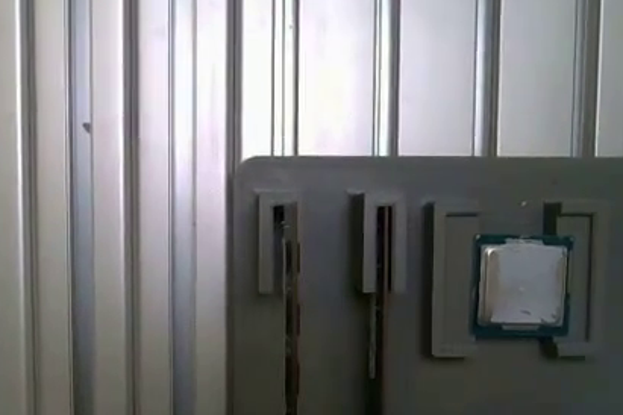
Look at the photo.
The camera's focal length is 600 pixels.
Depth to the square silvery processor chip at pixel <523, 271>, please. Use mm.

Depth: 216 mm.

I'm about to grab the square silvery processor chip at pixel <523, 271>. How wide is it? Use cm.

I'd estimate 3.3 cm.

